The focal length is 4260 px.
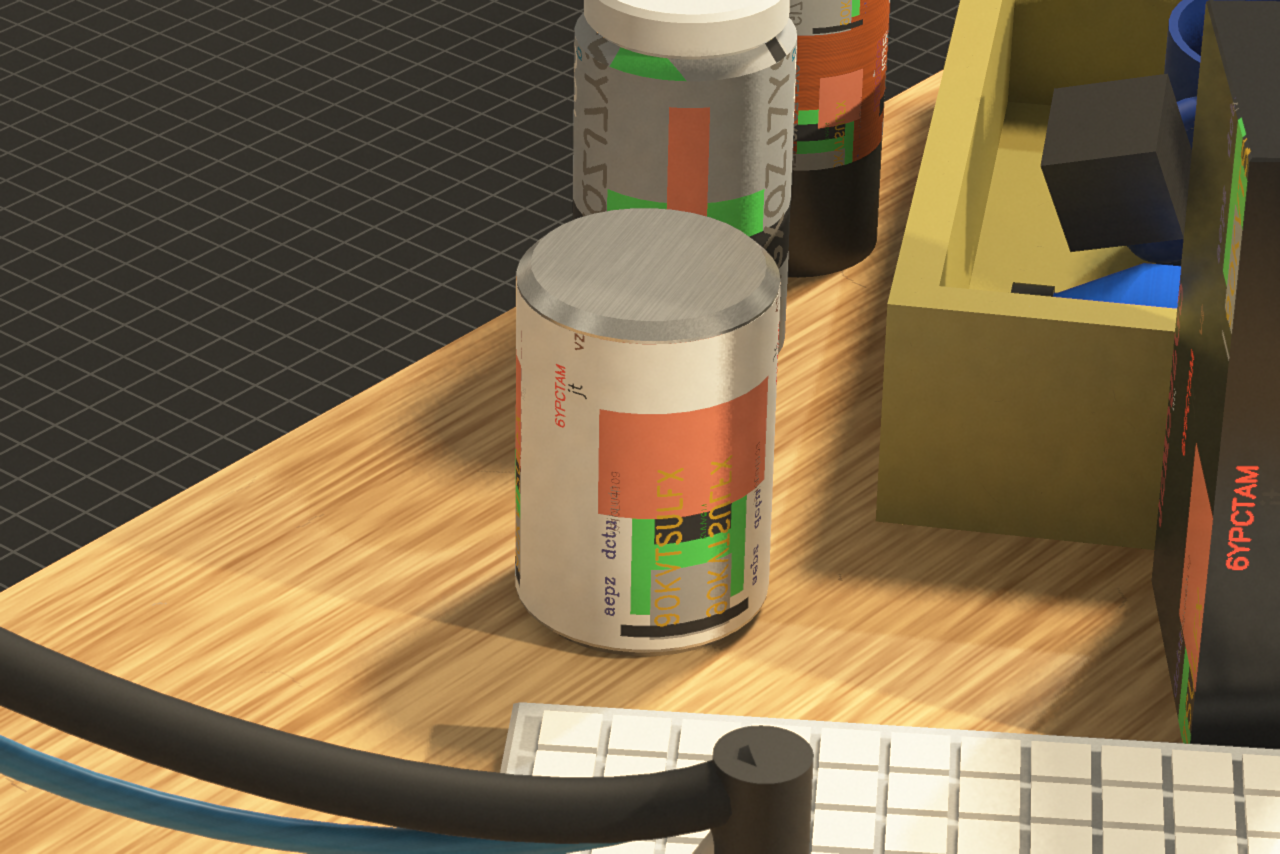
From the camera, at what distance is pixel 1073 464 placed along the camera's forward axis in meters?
1.262

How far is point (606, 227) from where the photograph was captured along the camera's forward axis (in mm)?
1208

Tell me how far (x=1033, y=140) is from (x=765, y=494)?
325 millimetres

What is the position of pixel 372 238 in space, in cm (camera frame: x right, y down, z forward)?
(-17.0, -12.0, 270.3)

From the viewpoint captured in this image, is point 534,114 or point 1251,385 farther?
point 534,114

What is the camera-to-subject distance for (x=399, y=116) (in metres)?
2.852

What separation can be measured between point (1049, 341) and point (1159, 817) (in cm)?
17.4

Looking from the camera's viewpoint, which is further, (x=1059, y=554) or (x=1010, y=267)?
(x=1010, y=267)

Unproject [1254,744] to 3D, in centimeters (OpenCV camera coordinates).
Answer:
(16.9, 8.7, 117.0)

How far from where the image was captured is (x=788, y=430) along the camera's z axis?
4.359 ft

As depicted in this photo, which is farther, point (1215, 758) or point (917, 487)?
point (917, 487)

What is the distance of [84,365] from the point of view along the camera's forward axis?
8.393 ft

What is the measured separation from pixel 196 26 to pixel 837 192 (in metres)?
1.621

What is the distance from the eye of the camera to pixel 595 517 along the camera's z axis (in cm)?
119.3

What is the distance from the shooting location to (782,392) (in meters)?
1.349

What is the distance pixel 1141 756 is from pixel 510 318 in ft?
1.052

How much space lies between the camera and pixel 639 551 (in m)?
1.195
